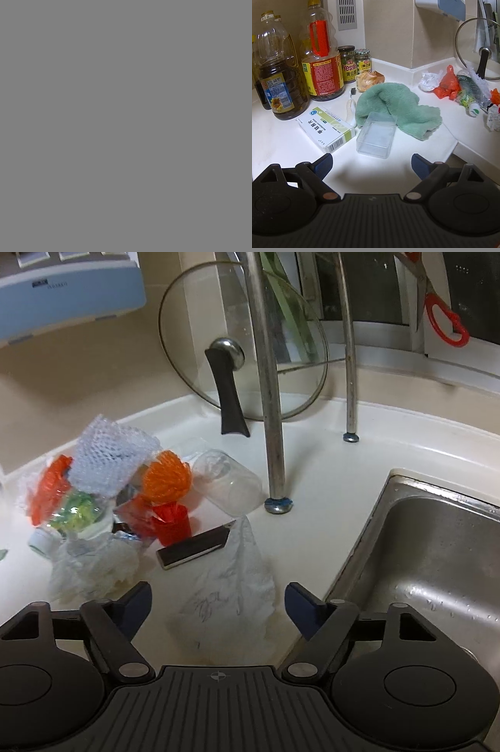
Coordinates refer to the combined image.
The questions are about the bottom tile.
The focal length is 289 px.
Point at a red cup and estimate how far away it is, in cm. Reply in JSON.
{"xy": [172, 523], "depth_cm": 25.7}
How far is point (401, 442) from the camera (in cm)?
39.1
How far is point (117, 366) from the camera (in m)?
0.469
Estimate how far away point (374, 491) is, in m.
0.300
